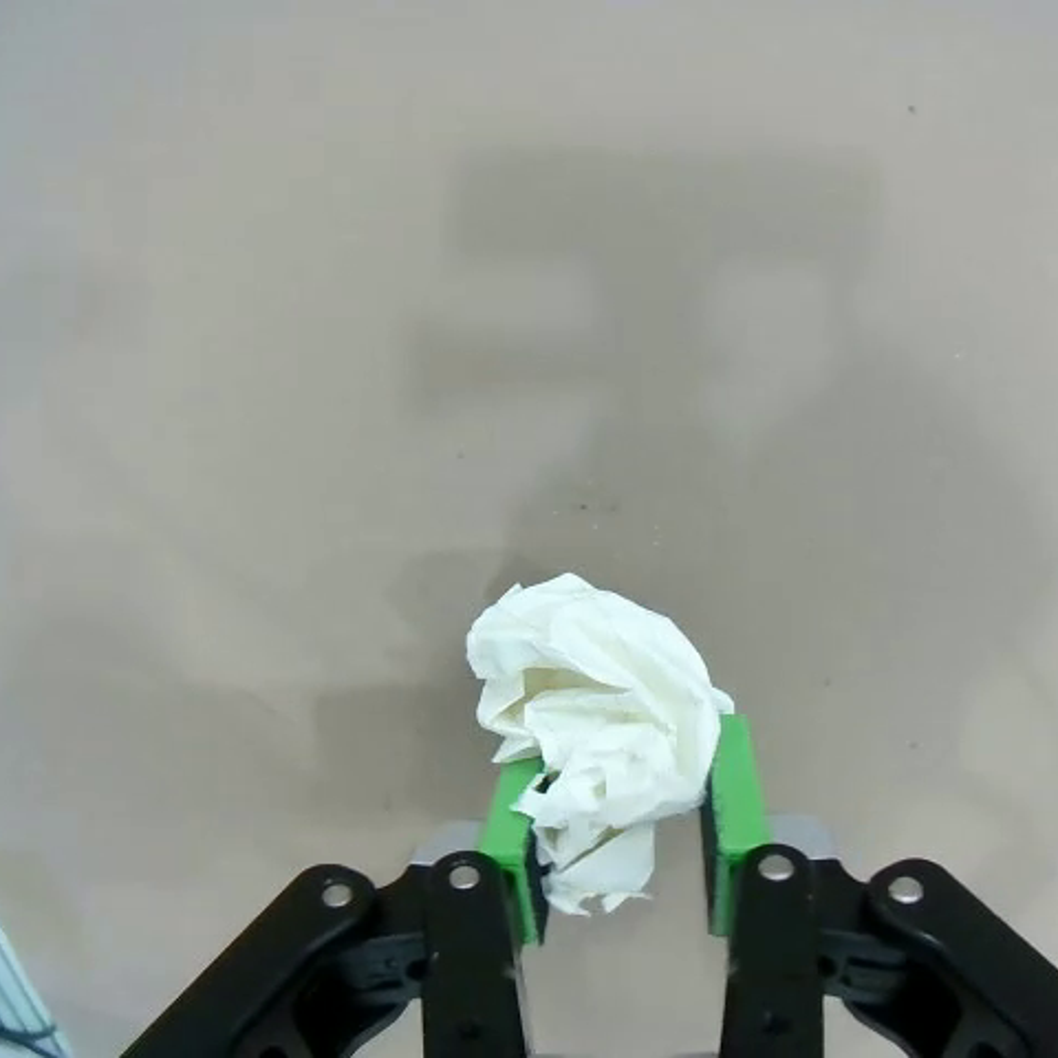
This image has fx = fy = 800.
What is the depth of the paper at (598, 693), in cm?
13.2
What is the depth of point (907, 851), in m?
0.171
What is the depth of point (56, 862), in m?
0.170
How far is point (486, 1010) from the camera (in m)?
0.075
